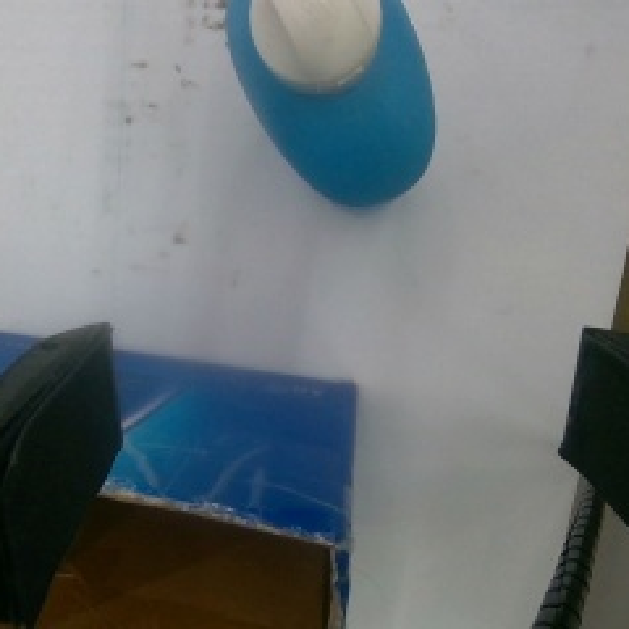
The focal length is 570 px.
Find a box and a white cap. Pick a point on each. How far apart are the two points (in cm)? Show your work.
Box: pixel (213, 543), depth ≈ 33.0 cm
White cap: pixel (315, 35), depth ≈ 13.8 cm
Difference across the image ≈ 20.7 cm
Depth difference = 33.0 − 13.8 = 19.2 cm
Total distance = √(difference across the image² + depth difference²) = √(20.7² + 19.2²) = 28.2 cm
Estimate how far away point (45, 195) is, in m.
0.353
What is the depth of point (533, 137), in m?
0.313
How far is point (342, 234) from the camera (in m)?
0.334
